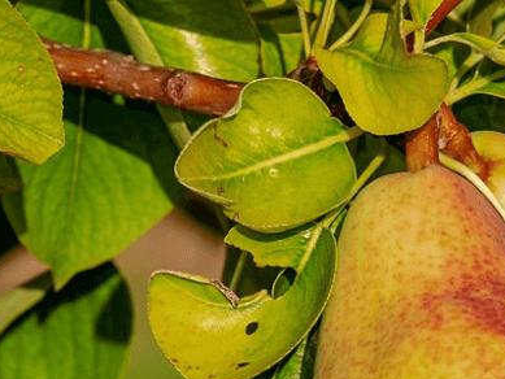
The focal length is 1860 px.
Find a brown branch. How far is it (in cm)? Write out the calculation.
Location: (142, 79)
Edge pixels: (51, 56), (235, 100)
Size in pixels = √((235 - 51)² + (100 - 56)²) = 189 px
True size ≈ 4.1 cm
Distance from the camera = focal length × true size / size in pixels = 1860 × 4.1 / 189 = 40.3 cm
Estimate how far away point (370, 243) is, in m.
0.378
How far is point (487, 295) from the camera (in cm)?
36.2
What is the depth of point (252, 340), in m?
0.365
